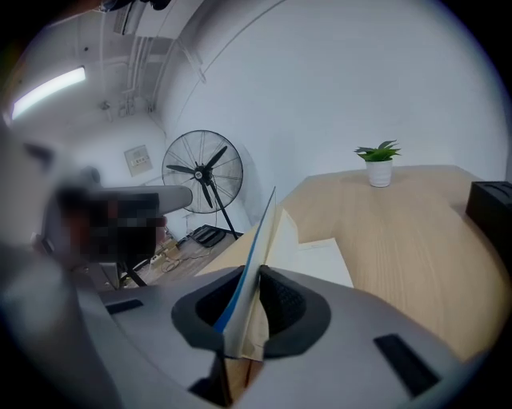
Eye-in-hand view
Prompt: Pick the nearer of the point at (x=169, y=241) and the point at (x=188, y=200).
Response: point at (x=188, y=200)

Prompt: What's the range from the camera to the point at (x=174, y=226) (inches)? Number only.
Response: 87.9

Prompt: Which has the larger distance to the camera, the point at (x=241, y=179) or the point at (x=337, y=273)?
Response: point at (x=241, y=179)

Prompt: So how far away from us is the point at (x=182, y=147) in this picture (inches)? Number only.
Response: 35.0

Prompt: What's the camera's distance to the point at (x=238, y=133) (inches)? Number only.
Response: 37.7

